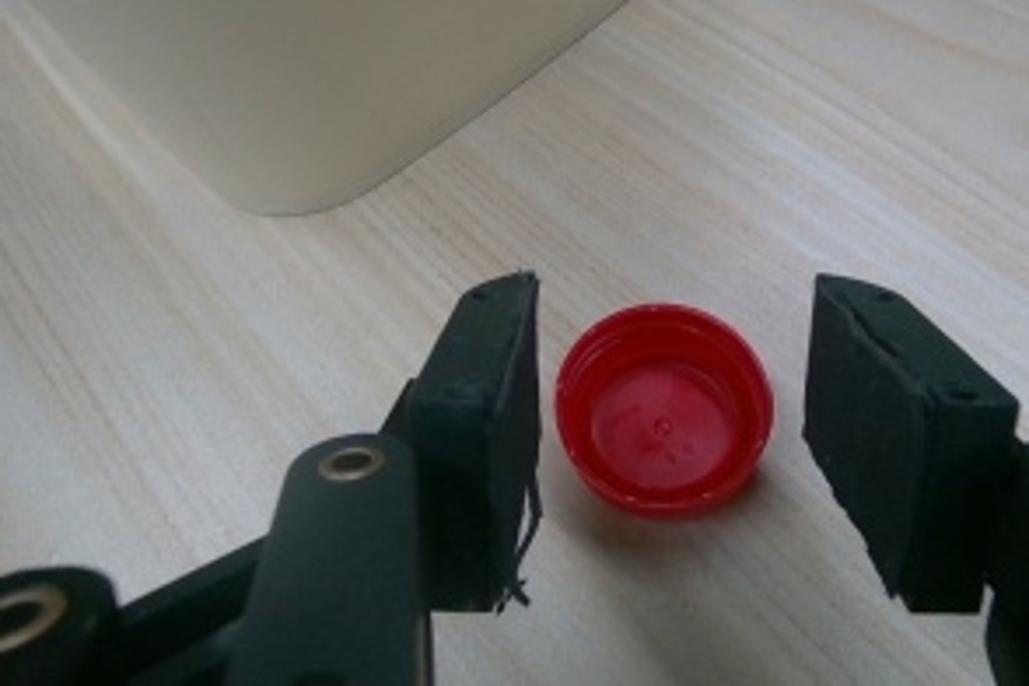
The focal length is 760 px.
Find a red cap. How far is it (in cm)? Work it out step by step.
Pixel: (663, 383)
Edge pixels: (558, 411), (771, 411)
Size in pixels = 771 - 558 = 213 px
Physical size: about 3.2 cm
Depth = focal length * physical size / size in pixels = 760 * 3.2 / 213 = 11.4 cm
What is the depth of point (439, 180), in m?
0.16
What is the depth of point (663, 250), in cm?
14.3
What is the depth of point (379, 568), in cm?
5.6
